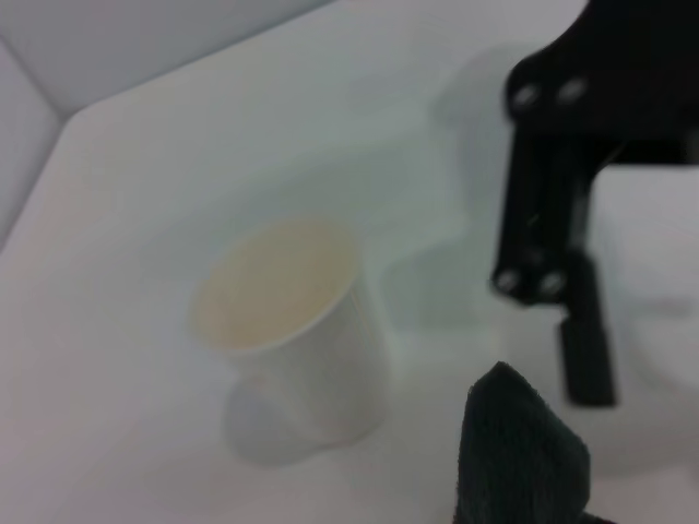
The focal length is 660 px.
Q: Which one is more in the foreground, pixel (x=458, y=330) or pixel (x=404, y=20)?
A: pixel (x=458, y=330)
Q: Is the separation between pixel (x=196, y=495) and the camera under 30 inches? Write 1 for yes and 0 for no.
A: 1
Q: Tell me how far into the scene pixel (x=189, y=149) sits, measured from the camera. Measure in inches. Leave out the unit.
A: 21.3
